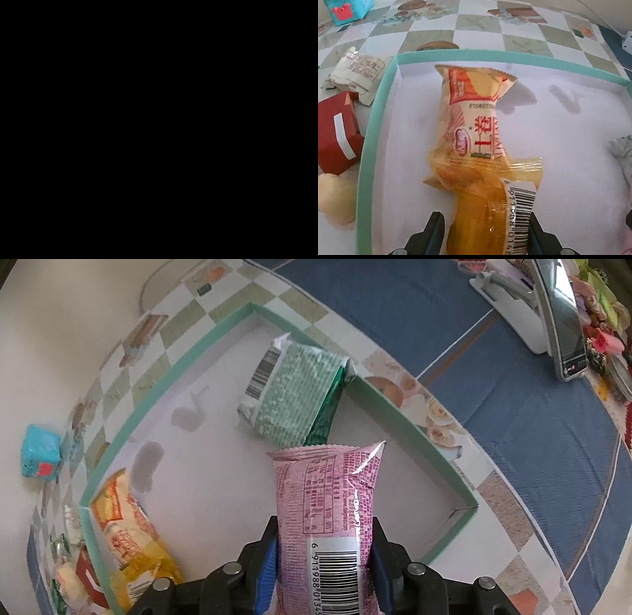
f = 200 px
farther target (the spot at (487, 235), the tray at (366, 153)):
tray at (366, 153)
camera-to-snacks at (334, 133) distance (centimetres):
13.1
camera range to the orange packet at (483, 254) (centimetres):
8.0
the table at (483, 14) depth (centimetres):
29.2
